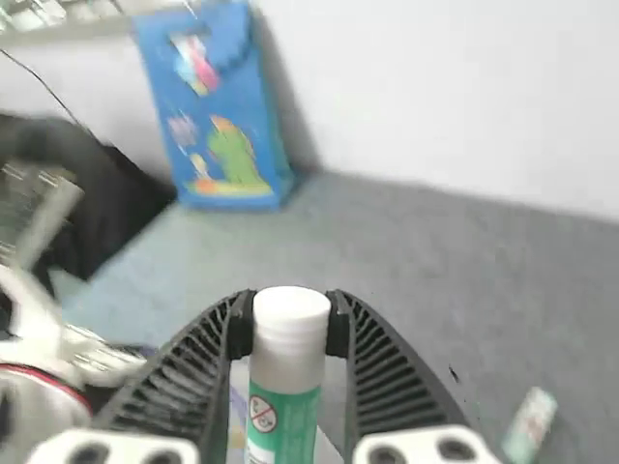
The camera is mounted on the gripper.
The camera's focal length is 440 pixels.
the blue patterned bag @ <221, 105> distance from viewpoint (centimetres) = 68.2
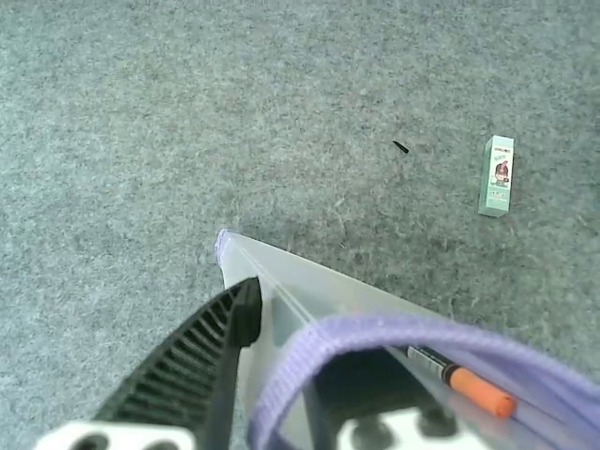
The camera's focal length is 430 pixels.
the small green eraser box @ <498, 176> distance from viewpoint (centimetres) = 28.4
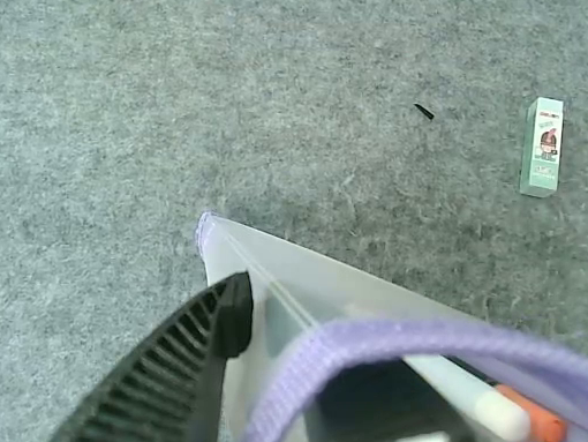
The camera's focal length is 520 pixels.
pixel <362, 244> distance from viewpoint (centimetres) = 27.6
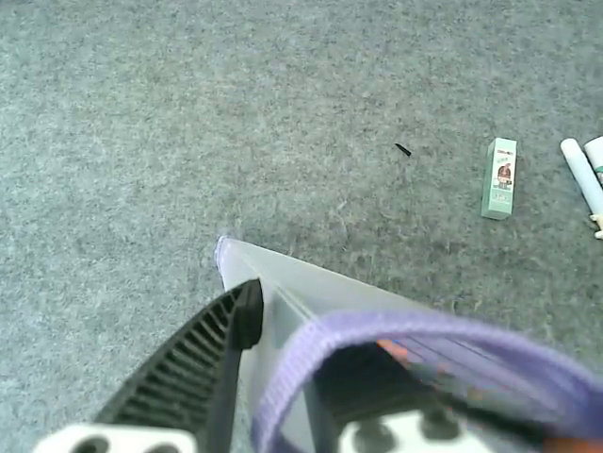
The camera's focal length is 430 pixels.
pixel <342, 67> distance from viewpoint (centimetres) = 28.1
